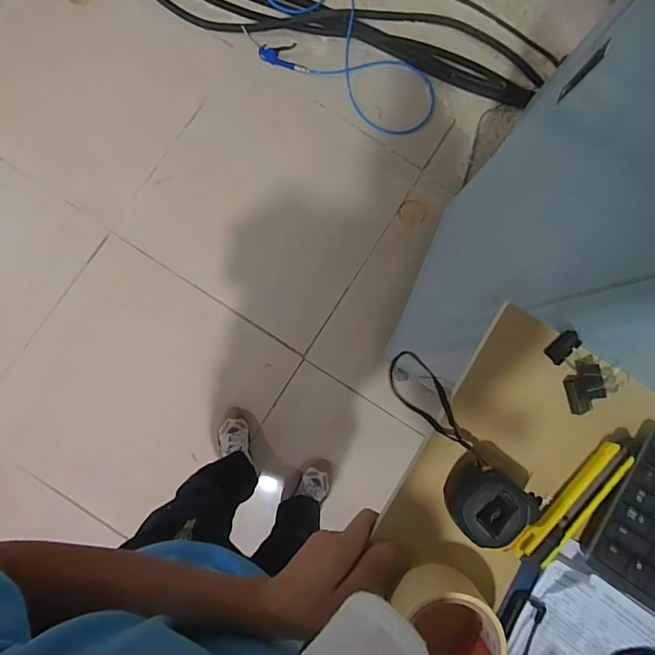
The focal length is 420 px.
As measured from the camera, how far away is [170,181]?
1512mm

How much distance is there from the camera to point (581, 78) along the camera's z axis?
2.256 feet

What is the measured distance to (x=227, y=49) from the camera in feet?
5.051

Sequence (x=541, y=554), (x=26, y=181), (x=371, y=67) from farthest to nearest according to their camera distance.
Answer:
(x=371, y=67) > (x=26, y=181) > (x=541, y=554)

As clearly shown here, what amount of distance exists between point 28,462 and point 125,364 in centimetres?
43.5

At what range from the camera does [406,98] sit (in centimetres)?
154.3

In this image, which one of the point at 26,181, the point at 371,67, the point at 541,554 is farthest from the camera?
the point at 371,67

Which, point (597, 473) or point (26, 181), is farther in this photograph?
point (26, 181)

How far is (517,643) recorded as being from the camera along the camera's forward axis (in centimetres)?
38.1

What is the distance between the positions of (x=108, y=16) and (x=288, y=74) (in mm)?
679

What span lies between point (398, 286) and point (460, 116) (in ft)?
2.218

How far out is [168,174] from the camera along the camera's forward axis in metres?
1.516

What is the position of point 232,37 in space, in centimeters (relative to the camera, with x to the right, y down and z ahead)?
(-34.4, -105.2, 153.5)

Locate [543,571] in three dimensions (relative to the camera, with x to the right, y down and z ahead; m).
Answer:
(0.197, 0.223, 0.387)

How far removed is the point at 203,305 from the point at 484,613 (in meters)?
1.287

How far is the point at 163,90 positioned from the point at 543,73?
4.513ft

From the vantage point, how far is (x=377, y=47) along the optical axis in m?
1.538

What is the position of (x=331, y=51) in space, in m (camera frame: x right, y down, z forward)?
(0.013, -1.005, 1.543)

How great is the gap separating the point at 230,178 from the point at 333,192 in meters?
0.374

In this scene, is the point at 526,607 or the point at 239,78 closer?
the point at 526,607

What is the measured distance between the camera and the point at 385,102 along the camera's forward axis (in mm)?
1537

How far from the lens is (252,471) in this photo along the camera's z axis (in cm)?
133.9

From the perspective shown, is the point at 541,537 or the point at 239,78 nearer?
the point at 541,537
